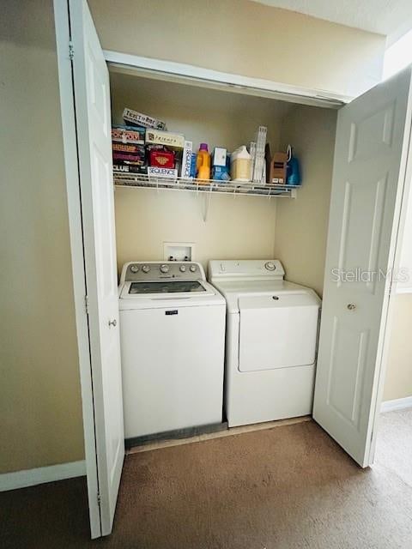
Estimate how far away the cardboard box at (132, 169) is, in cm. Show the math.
Endpoints: (113, 167), (146, 169)
Real span ≈ 23.0 cm
Span in pixels = √((146 - 113)² + (169 - 167)²) = 33 px
Focal length ≈ 240 px
Distance from the camera = focal length × real span / span in pixels = 240 × 23.0 / 33 = 167.3 cm
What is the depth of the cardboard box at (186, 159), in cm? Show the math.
Endpoints: (188, 140), (184, 178)
Real span ≈ 28.1 cm
Span in pixels = √((188 - 184)² + (178 - 140)²) = 38 px
Distance from the camera = focal length × real span / span in pixels = 240 × 28.1 / 38 = 177.5 cm
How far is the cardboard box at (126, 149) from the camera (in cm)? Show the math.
Endpoints: (112, 147), (145, 150)
Real span ≈ 22.1 cm
Span in pixels = √((145 - 112)² + (150 - 147)²) = 33 px
Distance from the camera = focal length × real span / span in pixels = 240 × 22.1 / 33 = 160.7 cm
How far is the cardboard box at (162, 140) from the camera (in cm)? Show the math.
Endpoints: (145, 136), (185, 141)
Real span ≈ 28.1 cm
Span in pixels = √((185 - 145)² + (141 - 136)²) = 40 px
Distance from the camera = focal length × real span / span in pixels = 240 × 28.1 / 40 = 168.6 cm
